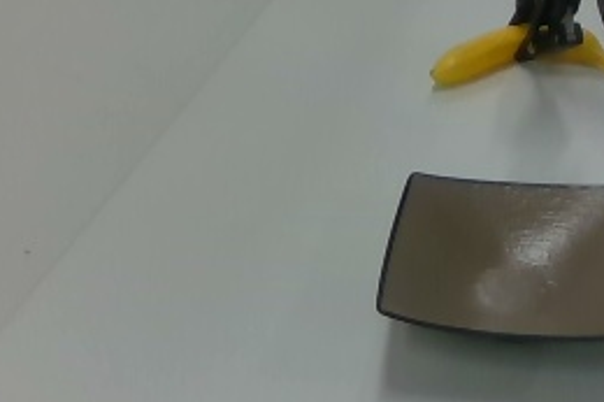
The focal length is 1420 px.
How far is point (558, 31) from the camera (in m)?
1.409
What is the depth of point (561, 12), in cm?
140.7
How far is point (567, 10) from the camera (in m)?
1.408
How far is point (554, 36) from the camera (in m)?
1.420
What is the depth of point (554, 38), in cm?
142.0
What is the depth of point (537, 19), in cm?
144.1
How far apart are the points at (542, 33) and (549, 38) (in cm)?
3.3
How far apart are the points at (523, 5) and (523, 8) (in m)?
0.003
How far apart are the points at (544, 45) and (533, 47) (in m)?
0.039
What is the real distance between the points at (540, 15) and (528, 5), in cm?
5.9
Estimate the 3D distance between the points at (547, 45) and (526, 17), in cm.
8.5
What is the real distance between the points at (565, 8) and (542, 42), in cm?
5.3
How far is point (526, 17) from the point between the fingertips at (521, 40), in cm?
2.5
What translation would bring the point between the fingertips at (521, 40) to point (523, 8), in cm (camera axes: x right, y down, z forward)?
-0.2, -3.0, -2.6
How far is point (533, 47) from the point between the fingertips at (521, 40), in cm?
4.0
